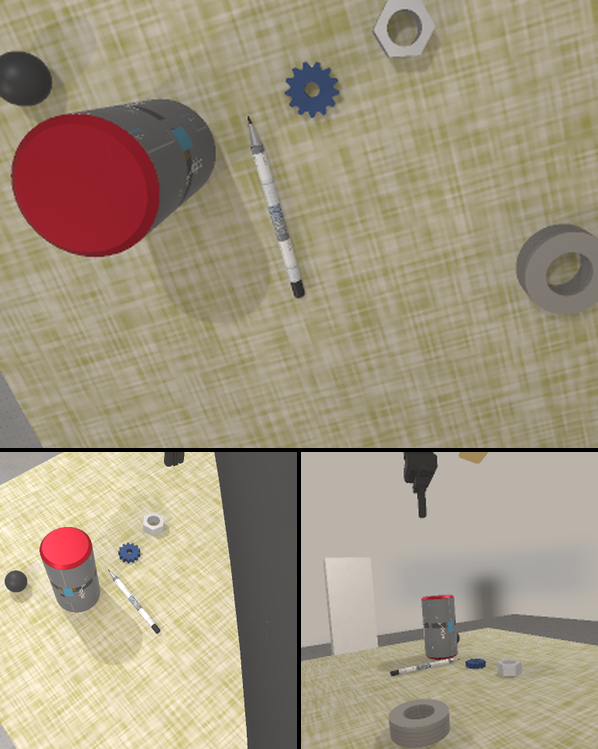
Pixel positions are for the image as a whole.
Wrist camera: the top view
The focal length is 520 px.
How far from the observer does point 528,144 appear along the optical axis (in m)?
0.336

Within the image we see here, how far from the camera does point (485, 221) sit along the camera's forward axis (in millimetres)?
353

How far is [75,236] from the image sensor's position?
0.245 metres

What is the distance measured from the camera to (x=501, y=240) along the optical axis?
0.356 meters

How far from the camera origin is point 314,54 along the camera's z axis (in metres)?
0.330

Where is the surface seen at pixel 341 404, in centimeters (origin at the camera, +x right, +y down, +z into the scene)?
(3.4, 14.0, 40.3)

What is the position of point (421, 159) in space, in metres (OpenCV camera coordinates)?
(0.083, -0.043, 0.344)

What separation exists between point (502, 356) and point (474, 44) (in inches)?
8.90

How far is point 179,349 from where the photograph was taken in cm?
39.8

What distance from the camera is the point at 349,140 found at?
0.344m

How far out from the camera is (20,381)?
41.5 centimetres

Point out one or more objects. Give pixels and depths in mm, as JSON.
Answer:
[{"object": "nut", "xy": [420, 19], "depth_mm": 305}, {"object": "ball", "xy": [20, 78], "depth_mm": 318}, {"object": "gear", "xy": [303, 96], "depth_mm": 330}, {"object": "pen", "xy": [275, 211], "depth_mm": 353}, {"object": "can", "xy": [110, 174], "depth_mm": 235}]
